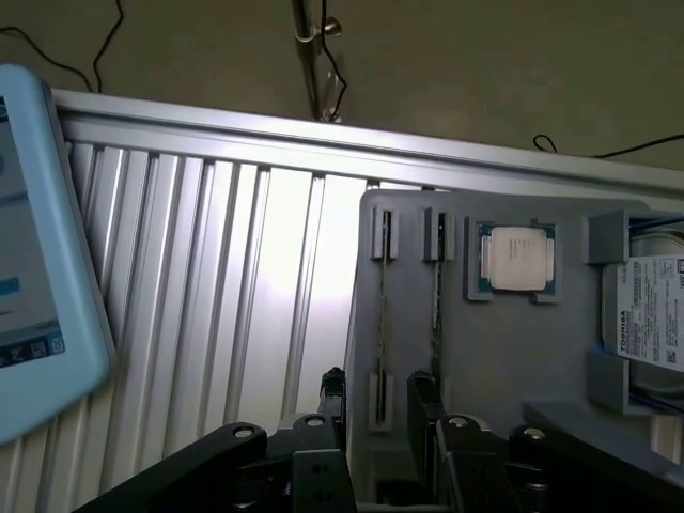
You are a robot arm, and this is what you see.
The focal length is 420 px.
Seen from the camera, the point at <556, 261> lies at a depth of 11.0 in.
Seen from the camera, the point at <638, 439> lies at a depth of 11.3 in.
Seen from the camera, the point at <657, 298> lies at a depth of 9.2 in.
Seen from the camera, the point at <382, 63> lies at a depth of 46.2 in.
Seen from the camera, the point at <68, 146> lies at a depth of 11.5 in.
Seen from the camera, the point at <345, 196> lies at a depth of 11.7 in.
